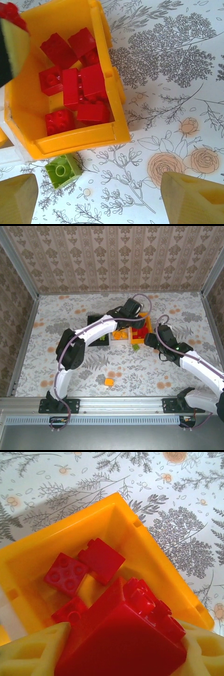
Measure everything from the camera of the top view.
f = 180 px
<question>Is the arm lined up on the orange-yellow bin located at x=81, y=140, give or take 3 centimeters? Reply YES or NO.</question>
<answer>NO</answer>
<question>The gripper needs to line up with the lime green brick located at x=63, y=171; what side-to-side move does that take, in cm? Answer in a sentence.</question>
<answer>I need to move sideways to line up with the lime green brick located at x=63, y=171, and the move is 4 centimeters left.</answer>
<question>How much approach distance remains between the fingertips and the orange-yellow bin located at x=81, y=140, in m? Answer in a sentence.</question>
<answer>Ignoring sideways offset, the orange-yellow bin located at x=81, y=140 is ahead of the fingertips along the tool axis by 0.10 meters.</answer>
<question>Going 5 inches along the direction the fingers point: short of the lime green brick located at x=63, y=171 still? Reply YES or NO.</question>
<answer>NO</answer>
